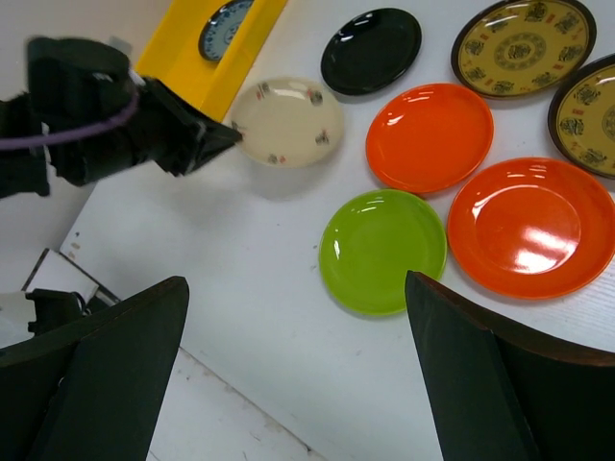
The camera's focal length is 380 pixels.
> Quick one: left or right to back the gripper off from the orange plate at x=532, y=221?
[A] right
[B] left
B
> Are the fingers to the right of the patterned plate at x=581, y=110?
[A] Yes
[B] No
B
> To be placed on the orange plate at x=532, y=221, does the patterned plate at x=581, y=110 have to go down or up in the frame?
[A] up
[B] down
B
